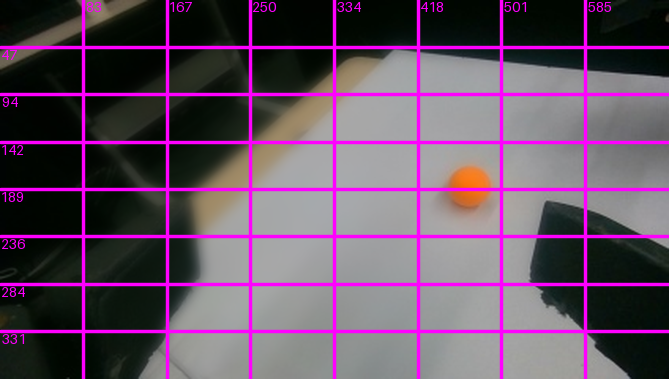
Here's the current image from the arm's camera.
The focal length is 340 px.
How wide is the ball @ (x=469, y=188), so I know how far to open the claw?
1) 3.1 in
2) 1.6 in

2) 1.6 in

